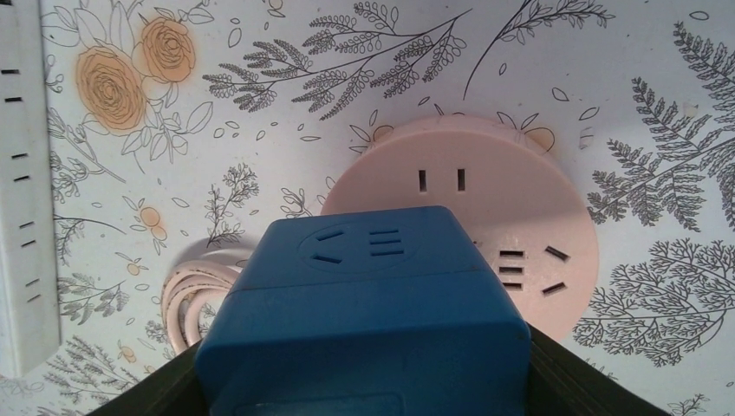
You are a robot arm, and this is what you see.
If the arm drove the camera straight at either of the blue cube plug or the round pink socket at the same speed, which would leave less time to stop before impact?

The blue cube plug.

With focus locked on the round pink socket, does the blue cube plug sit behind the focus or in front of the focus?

In front of the focus.

